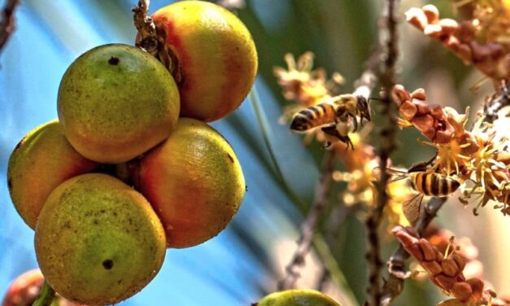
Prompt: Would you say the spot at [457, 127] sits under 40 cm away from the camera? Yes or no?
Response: yes

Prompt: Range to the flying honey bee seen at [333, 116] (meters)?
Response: about 0.260 m

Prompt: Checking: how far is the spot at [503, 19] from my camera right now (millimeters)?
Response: about 241 mm

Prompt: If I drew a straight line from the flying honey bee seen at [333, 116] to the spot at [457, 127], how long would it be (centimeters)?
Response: about 3.7 cm

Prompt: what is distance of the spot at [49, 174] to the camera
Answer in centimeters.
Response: about 21.3 cm

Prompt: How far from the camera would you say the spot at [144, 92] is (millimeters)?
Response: about 209 mm

